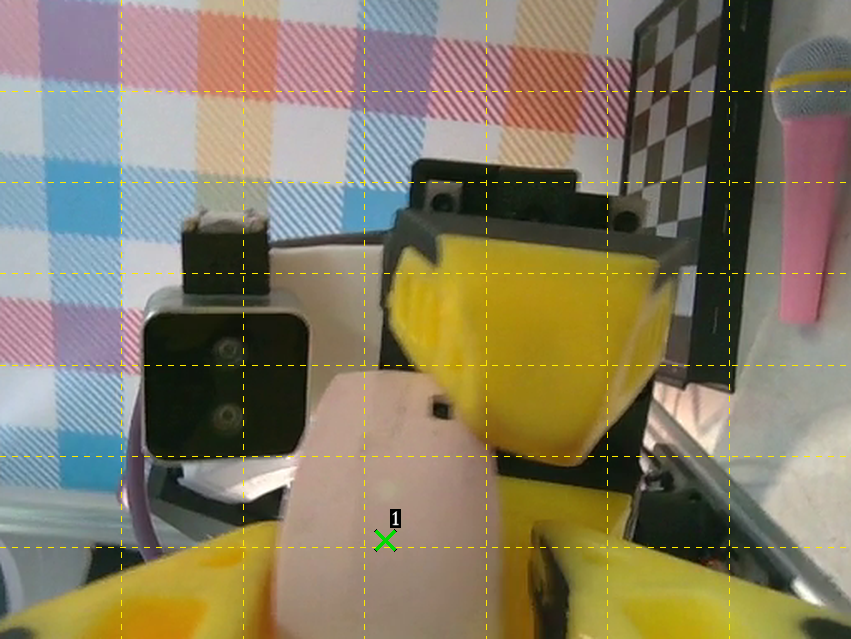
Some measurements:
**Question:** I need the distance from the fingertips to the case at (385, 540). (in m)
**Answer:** The gap is 0.018 m.

